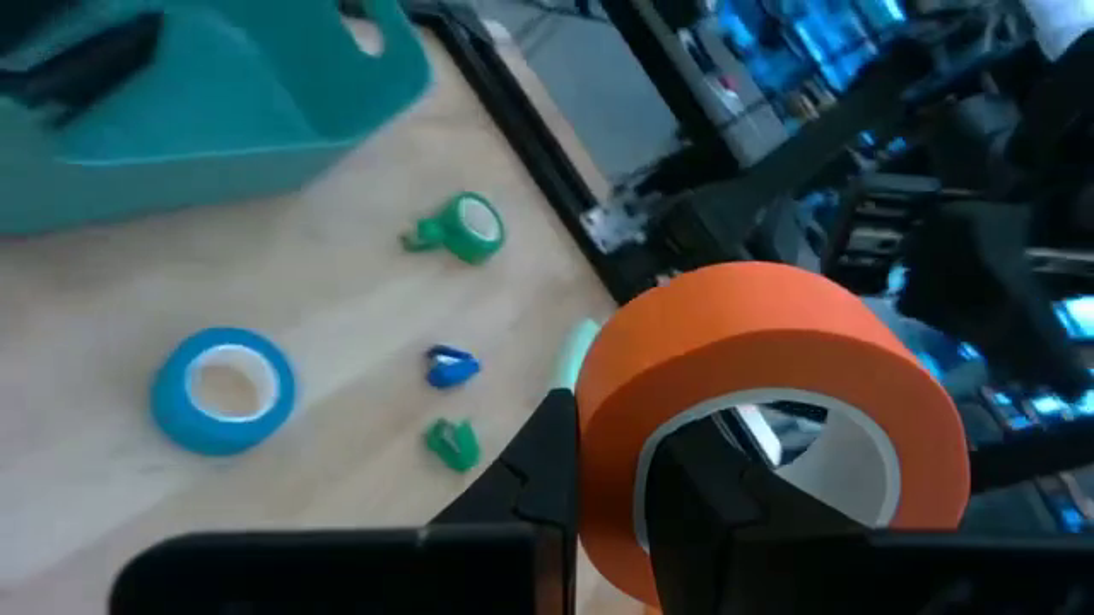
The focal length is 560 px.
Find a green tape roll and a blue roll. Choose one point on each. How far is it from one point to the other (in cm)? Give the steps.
Green tape roll: pixel (465, 228), depth: about 46.9 cm
Blue roll: pixel (214, 429), depth: about 26.4 cm
Difference across the image: about 15.6 cm
Depth difference = 46.9 - 26.4 = 20.5 cm
Distance = sqrt(difference across the image^2 + depth difference^2) = sqrt(15.6^2 + 20.5^2) = 25.8 cm
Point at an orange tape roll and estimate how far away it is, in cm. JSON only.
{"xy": [749, 333], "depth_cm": 7.9}
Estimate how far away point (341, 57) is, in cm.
40.7
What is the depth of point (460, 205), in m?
0.476
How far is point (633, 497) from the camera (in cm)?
9.1
